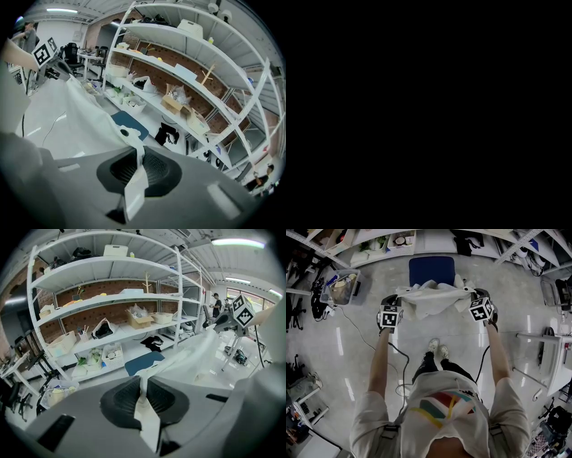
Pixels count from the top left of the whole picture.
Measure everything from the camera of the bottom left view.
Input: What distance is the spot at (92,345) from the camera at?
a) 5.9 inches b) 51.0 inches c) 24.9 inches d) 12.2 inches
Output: c)
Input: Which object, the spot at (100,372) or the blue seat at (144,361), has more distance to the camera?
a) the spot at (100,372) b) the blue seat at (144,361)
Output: a)
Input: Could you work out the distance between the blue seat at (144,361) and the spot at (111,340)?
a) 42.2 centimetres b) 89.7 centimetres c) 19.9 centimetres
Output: a)
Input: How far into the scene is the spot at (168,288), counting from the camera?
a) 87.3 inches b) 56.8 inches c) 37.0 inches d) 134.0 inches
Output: b)
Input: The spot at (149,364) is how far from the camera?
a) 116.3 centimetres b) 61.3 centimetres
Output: b)
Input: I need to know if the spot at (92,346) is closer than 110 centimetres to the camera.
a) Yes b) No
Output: a)
